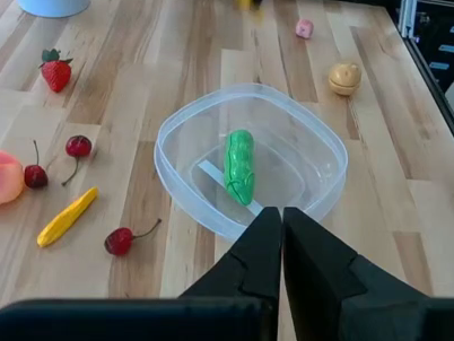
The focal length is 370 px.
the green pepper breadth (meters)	0.03
